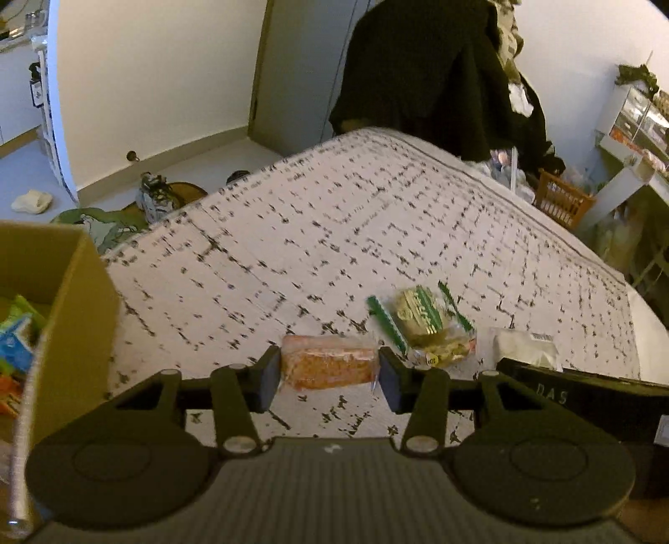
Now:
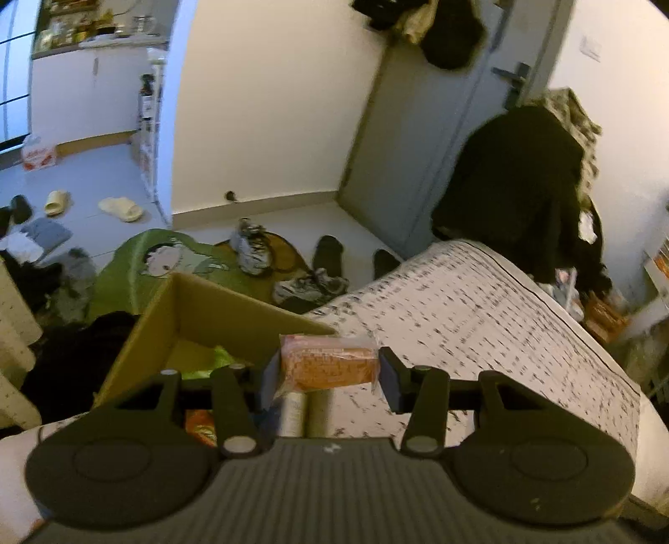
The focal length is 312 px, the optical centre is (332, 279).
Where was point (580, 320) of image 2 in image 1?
[532, 202]
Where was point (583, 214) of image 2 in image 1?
[513, 84]
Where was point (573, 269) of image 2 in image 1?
[513, 149]
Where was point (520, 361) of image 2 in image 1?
[450, 249]
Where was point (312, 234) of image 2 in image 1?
[223, 174]
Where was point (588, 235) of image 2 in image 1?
[522, 106]
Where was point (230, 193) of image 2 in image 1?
[131, 153]
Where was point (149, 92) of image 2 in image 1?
[38, 79]
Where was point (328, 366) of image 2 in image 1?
moved
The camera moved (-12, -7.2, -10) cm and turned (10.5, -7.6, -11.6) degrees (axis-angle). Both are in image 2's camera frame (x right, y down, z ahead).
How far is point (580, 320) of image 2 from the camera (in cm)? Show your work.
Match in image 1: (532, 202)
Lens distortion: too large to triangulate
Depth ~ 57.9 cm
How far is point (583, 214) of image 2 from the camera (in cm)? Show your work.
Match in image 1: (513, 84)
Lens distortion: too large to triangulate
Depth ~ 61.0 cm
